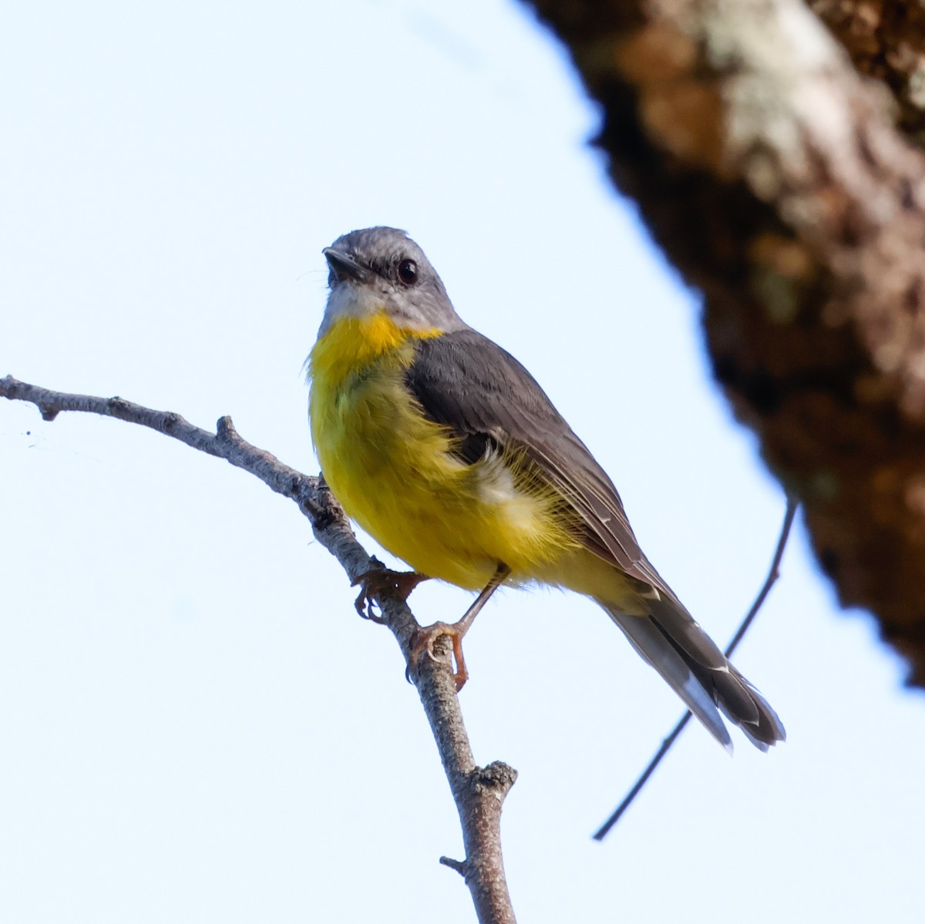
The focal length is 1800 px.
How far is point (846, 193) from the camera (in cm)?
16.0
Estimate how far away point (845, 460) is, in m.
0.163
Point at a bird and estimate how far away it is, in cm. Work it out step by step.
Position in the image: (484, 475)
Edges: (324, 249), (761, 748)
Span in the image = sqrt((761 - 324)**2 + (748 - 249)**2) = 663 px
Physical span ~ 12.7 cm
Distance = focal length * physical span / span in the image = 1800 * 12.7 / 663 = 34.5 cm
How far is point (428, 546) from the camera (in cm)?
32.2
